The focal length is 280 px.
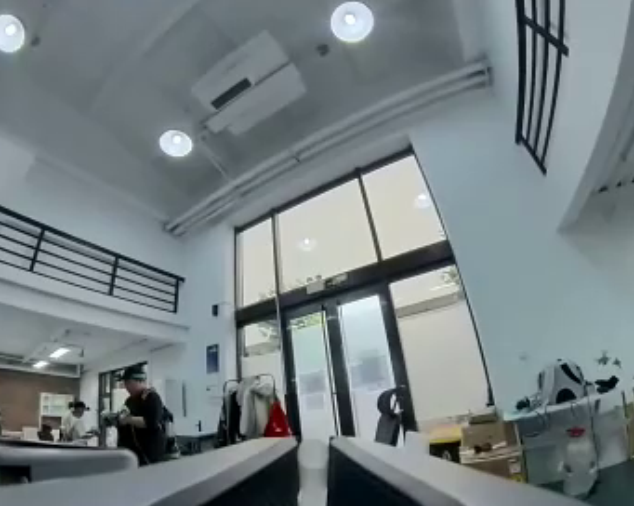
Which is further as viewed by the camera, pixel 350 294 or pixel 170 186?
pixel 170 186

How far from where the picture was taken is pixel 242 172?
477.5 centimetres

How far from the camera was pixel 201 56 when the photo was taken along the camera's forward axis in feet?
11.58

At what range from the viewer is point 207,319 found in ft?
13.93

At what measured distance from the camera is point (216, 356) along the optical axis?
3865 mm

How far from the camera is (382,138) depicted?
3.77m

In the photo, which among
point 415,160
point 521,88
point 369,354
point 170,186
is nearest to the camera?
point 521,88

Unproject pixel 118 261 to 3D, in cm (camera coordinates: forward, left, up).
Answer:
(396.6, 317.5, -4.0)

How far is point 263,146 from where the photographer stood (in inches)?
186.49

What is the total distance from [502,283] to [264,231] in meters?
3.61

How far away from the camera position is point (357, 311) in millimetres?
3376

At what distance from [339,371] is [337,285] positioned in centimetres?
108.4

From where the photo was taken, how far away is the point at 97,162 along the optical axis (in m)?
4.10

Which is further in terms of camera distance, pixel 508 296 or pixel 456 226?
pixel 456 226

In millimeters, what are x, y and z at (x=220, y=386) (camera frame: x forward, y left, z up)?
(3622, 1410, -1886)

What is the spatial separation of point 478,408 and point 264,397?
7.968 ft

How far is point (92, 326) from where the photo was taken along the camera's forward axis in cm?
337.1

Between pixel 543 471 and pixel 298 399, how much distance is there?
2807 mm

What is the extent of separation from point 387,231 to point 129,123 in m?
4.48

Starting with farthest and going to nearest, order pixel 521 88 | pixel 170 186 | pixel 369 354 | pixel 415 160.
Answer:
pixel 170 186 → pixel 415 160 → pixel 369 354 → pixel 521 88

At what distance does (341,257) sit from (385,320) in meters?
1.07

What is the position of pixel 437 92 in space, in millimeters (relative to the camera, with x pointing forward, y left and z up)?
(3348, -1539, 2122)
